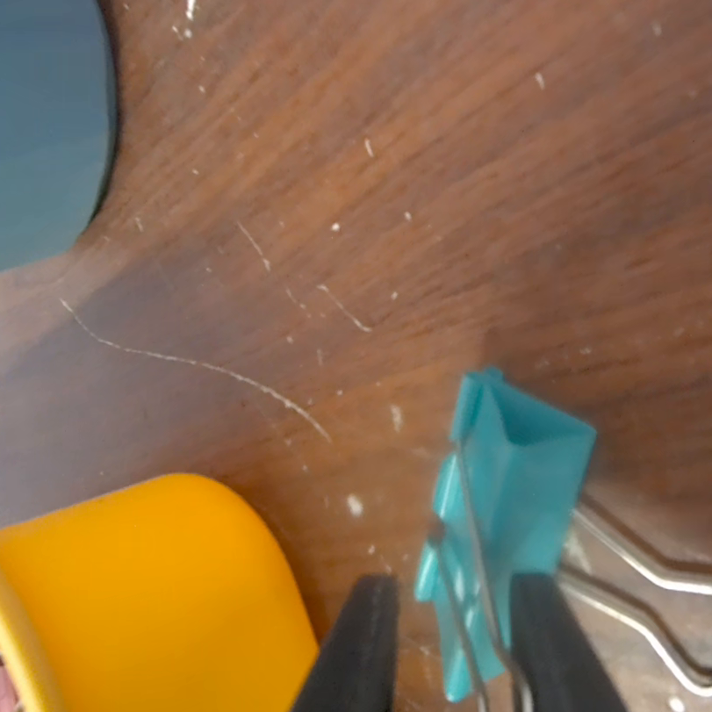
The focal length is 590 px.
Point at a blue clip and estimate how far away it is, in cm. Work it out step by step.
Pixel: (525, 448)
Endpoints: (447, 697), (532, 397)
Apparent size = √((532 - 447)² + (697 - 397)²) = 312 px
Physical size ≈ 5.4 cm
Distance from the camera = focal length · physical size / apparent size = 590 · 5.4 / 312 = 10.2 cm
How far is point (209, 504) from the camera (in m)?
0.155
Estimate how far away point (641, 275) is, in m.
0.100
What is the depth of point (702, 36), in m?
0.092
